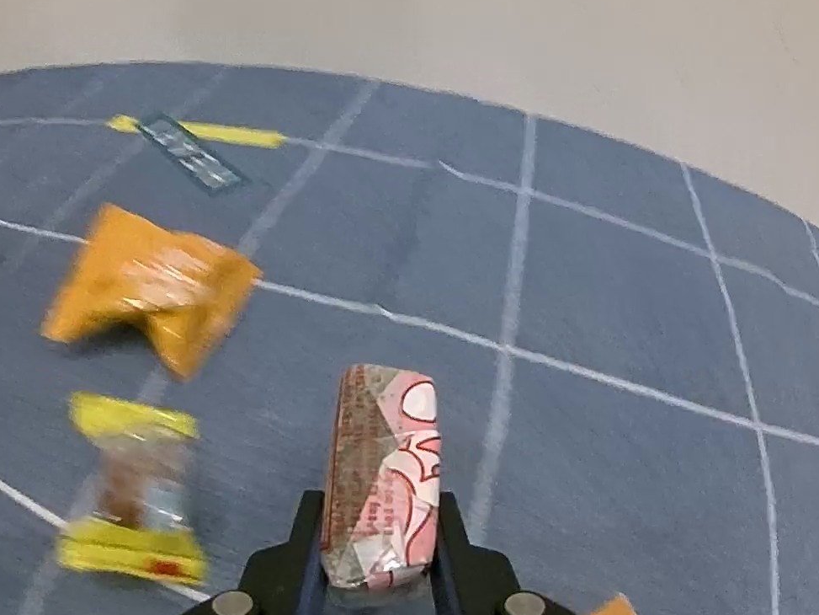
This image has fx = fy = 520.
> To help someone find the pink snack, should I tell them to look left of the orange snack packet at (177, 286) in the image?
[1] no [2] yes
1
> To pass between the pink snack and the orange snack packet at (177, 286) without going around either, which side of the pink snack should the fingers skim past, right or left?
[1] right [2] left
2
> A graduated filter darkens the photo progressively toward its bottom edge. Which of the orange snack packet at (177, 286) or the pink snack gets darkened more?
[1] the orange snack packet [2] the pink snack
2
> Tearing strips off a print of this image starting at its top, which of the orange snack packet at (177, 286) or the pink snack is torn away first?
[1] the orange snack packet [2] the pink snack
1
